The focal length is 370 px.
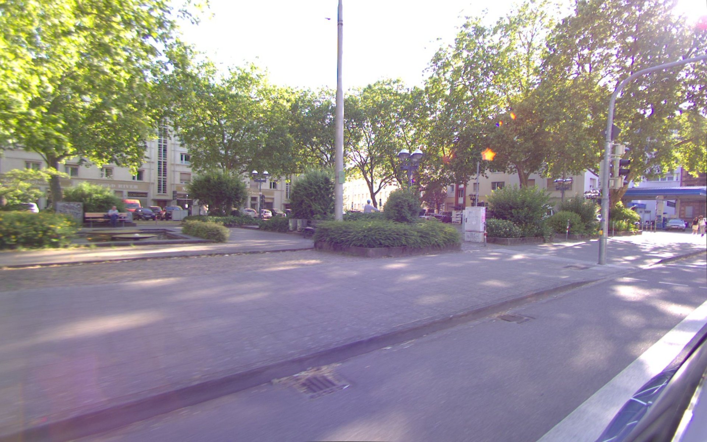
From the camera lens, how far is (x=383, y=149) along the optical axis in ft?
154

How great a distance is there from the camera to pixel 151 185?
54.2 m

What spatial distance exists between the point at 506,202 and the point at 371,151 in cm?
3818

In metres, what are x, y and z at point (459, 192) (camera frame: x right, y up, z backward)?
(20.39, 4.28, -67.19)

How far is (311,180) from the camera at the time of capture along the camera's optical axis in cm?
1831

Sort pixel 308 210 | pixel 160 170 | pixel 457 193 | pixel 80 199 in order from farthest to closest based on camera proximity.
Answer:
1. pixel 457 193
2. pixel 160 170
3. pixel 80 199
4. pixel 308 210

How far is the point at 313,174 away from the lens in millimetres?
18672

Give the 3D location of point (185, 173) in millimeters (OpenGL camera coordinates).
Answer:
(-25548, 6547, -57213)

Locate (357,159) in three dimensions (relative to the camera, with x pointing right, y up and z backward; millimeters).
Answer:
(1507, 9148, -60983)

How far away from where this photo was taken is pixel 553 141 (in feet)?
88.7

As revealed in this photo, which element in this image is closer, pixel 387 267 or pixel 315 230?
pixel 387 267

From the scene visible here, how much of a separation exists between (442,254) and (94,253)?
9651mm

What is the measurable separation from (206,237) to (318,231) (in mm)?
4287

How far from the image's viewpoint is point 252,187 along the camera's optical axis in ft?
211

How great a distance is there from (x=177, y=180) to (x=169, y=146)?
499cm

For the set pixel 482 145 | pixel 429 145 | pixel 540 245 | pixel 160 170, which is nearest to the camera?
pixel 540 245

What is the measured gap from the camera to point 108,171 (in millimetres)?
55405

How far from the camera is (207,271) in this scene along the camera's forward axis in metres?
7.41

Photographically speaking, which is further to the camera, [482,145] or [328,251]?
[482,145]

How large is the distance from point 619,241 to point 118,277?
22.4 meters

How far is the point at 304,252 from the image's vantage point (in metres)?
11.2

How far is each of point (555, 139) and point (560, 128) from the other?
1648mm

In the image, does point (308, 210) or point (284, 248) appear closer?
point (284, 248)
